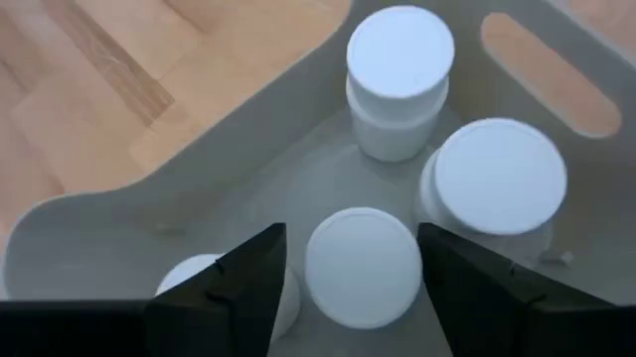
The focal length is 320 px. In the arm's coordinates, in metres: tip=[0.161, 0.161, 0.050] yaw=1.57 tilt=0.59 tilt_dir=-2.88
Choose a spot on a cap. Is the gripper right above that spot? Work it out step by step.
Cap: at (363, 269)
Spot straight below the gripper: (350, 234)
Error right in the picture ≈ 0.004 m
Error up in the picture ≈ -0.011 m
Picture right, in the arm's axes = (cos(yaw), sin(yaw)) = (cos(1.57), sin(1.57)) = (0.001, 1.000)
Picture up, in the arm's axes = (-sin(yaw), cos(yaw)) = (-1.000, 0.001)
Move = error right × picture right + error up × picture up = 0.004 × (0.001, 1.000) + (-0.011) × (-1.000, 0.001) = (0.011, 0.004) m
Target = tip + move = (0.161, 0.161) + (0.011, 0.004) = (0.172, 0.165) m
Distance to move = √(0.011² + 0.004²) = 0.012 m
Lined up (within 0.02 m)? 0.012 < 0.02, so yes
